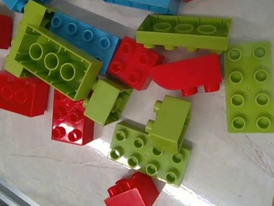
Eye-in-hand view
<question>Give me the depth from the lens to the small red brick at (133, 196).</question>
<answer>It's 214 mm away.</answer>
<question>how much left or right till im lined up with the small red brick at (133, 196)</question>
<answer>Close to 5 mm to the right.</answer>
